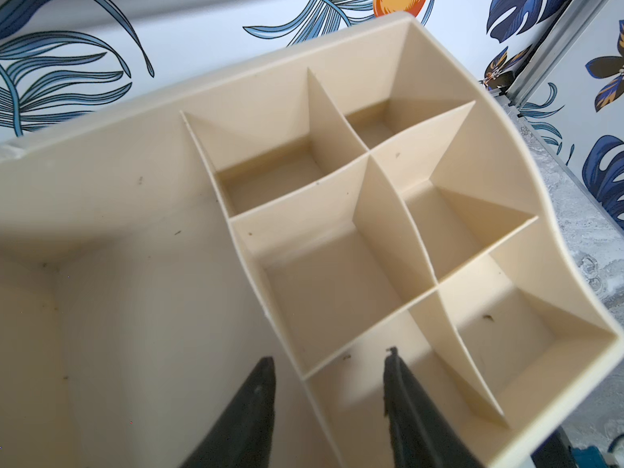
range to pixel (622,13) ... 34.4 cm
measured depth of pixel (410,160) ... 12.5 cm
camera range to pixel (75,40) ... 24.5 cm
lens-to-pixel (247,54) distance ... 28.2 cm
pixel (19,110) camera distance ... 28.0 cm
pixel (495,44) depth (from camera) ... 42.3 cm
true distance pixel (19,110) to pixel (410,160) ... 37.4 cm
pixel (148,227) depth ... 14.6 cm
